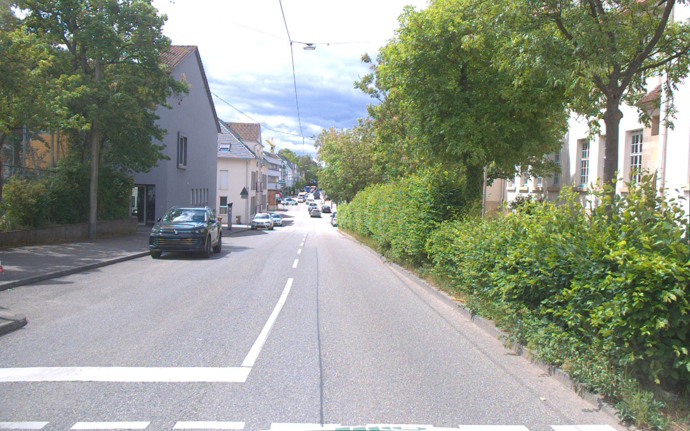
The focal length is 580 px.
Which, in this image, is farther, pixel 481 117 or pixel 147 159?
pixel 147 159

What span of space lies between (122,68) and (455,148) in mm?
17093

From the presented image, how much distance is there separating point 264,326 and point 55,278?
6.55 metres

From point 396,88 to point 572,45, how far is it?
27.4 ft

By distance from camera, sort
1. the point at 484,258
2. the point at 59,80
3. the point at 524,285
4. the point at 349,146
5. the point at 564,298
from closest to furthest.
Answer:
the point at 564,298
the point at 524,285
the point at 484,258
the point at 59,80
the point at 349,146

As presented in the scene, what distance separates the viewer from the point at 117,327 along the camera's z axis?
7.48 meters

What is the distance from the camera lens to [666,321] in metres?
4.26

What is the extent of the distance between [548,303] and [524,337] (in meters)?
0.47

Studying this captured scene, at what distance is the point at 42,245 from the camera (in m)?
19.4

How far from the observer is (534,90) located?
10.9 meters

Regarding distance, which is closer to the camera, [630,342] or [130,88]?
[630,342]

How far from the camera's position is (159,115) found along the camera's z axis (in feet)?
97.7

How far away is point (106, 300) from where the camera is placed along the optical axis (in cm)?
965

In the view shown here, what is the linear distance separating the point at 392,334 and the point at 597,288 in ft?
9.62

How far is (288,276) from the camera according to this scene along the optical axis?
13.7m

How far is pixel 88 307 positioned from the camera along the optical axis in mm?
8922

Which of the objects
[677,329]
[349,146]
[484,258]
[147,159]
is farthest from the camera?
[349,146]

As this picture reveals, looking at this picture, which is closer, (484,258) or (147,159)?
(484,258)

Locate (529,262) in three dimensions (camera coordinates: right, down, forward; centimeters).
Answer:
(204, 54, 662)

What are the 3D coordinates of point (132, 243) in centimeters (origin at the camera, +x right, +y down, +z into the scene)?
(-855, 117, 2271)

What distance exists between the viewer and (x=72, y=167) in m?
23.5

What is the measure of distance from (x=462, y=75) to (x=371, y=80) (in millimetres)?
6594

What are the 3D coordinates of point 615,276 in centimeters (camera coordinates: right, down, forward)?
(218, 51, 479)
